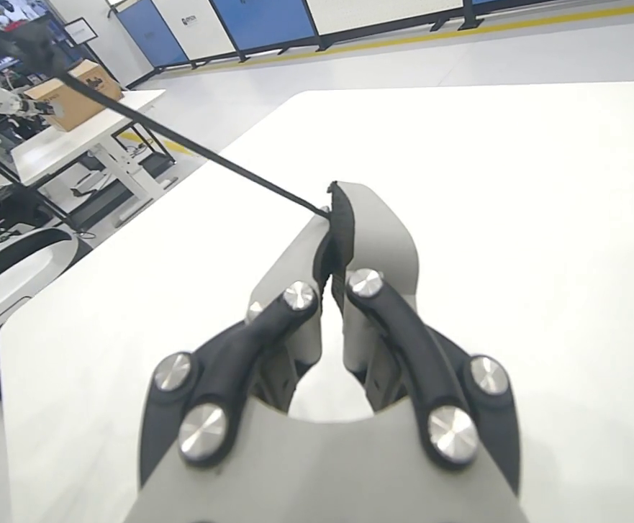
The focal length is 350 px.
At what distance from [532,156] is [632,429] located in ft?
0.693

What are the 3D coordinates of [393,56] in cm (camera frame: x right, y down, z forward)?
(54.1, -141.3, 198.7)

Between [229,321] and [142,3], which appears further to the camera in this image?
[142,3]

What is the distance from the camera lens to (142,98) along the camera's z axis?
135.0 centimetres

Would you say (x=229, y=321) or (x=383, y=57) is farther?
(x=383, y=57)

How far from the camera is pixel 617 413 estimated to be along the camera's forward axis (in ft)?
0.526

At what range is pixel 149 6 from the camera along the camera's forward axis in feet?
12.027

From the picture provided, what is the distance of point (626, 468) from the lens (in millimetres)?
150

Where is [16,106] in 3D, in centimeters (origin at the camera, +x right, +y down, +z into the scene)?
(-96.1, -50.8, 103.5)

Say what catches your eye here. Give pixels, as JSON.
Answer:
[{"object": "small dark block", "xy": [38, 41]}, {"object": "zip tie", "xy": [229, 163]}, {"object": "cardboard box", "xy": [72, 97]}]

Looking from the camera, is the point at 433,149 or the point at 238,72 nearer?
the point at 433,149

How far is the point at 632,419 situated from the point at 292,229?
0.910 feet

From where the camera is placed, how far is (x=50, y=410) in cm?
32.2

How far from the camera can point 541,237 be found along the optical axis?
22.4 cm

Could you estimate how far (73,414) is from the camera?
308 mm

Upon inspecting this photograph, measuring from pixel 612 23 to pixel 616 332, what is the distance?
204.5cm

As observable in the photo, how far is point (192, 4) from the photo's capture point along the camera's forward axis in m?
3.247

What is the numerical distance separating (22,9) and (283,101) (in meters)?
3.721
